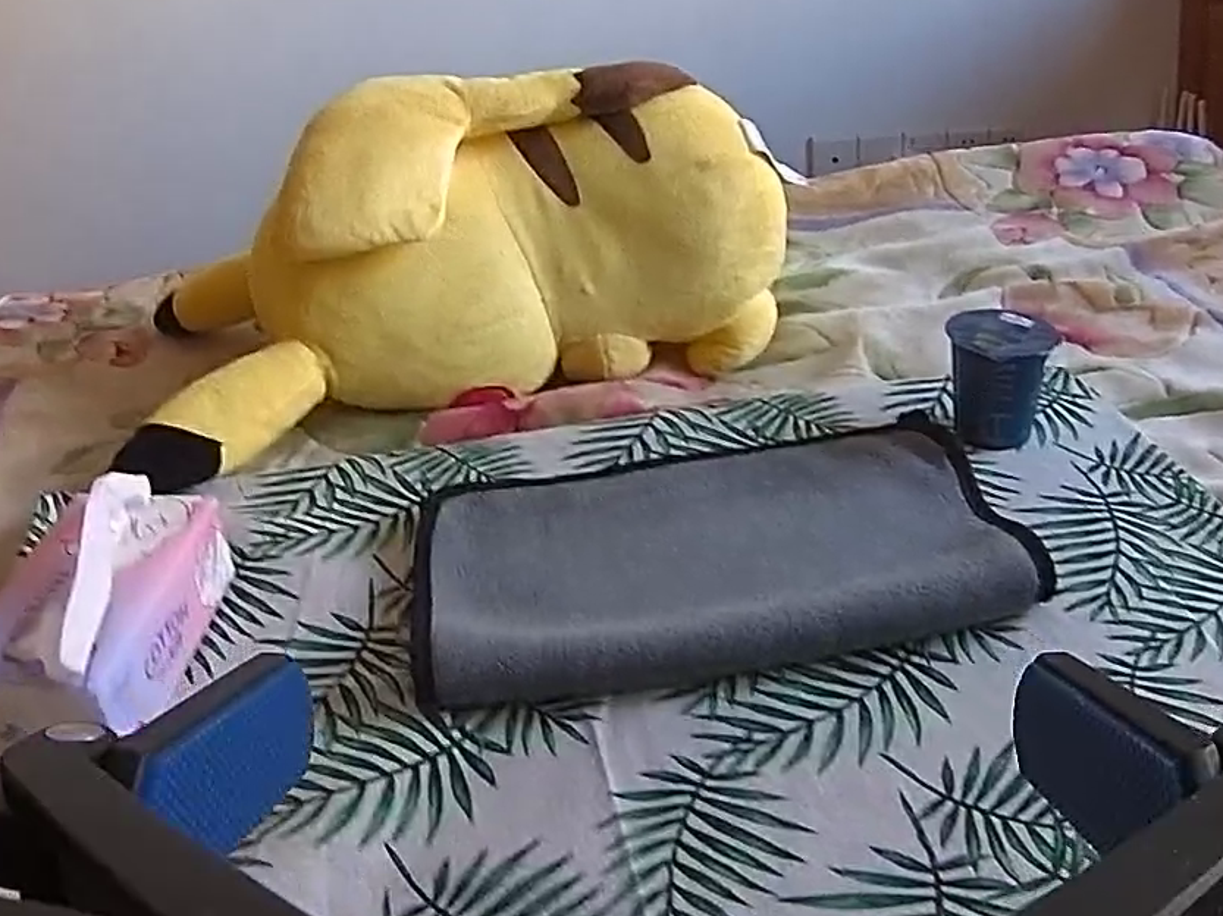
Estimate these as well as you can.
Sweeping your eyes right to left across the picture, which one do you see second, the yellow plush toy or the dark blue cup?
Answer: the yellow plush toy
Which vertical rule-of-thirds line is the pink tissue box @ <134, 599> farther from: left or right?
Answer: right
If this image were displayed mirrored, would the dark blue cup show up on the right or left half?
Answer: left
